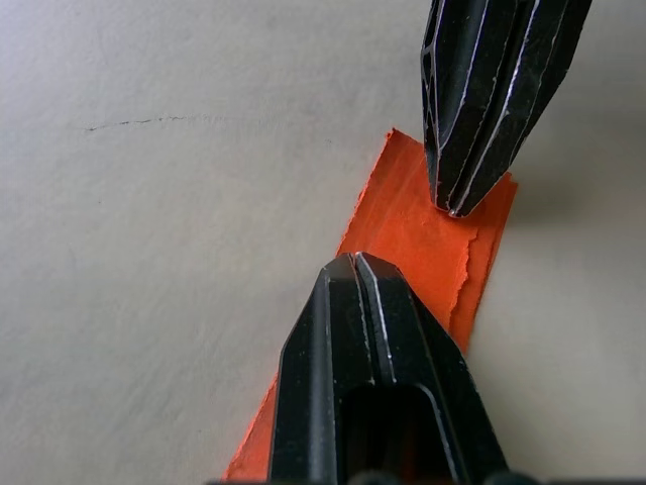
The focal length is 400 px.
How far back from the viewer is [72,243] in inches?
3.98

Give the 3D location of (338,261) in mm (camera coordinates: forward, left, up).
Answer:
(85, -3, -4)

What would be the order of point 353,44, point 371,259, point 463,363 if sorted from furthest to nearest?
1. point 353,44
2. point 371,259
3. point 463,363

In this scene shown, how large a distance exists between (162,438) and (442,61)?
10.6cm

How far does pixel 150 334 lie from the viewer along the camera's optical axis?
0.09 meters

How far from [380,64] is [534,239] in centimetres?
7.6

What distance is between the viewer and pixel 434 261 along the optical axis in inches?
4.26

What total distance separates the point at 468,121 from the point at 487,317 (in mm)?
50

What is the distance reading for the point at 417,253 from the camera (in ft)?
0.36

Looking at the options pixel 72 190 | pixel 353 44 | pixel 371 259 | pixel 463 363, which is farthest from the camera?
pixel 353 44

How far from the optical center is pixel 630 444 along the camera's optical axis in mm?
92

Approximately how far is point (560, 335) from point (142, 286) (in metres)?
0.11

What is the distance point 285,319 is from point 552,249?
0.254 ft

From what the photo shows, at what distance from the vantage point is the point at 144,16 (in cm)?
13.6

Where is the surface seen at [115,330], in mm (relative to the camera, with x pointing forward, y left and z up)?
(92, 49, -21)

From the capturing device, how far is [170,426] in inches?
3.33

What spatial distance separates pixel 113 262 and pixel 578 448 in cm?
12.1

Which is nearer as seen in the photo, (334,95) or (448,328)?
(448,328)

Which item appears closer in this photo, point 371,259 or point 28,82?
point 371,259

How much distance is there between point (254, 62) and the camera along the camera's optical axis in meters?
0.13

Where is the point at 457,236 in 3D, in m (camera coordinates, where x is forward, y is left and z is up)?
(0.111, -0.038, 0.001)

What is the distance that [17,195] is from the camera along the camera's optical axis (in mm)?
106

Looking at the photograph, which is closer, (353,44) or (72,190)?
(72,190)
